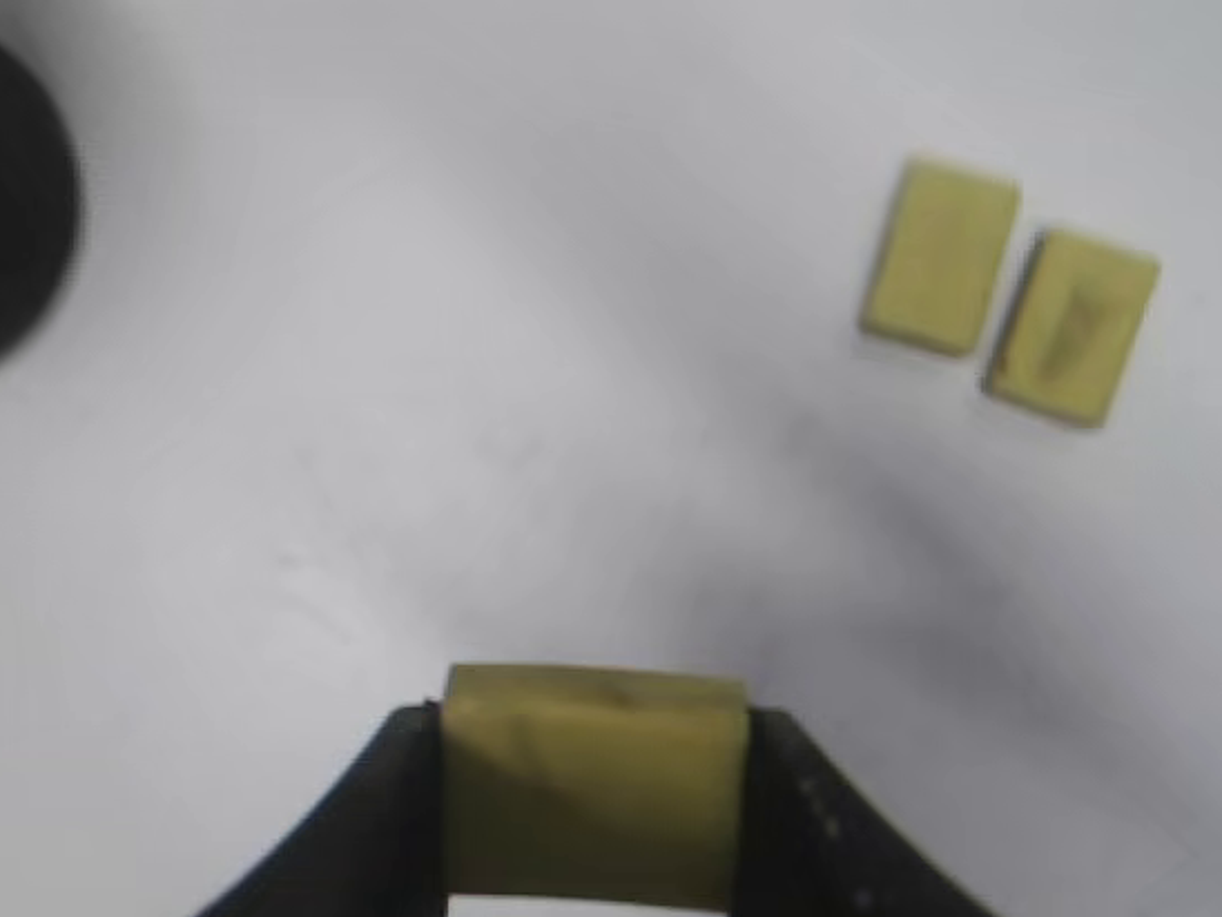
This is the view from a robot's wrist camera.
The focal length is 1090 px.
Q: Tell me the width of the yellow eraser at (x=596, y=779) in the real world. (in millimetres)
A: 29mm
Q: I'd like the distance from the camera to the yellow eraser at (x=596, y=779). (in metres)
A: 0.11m
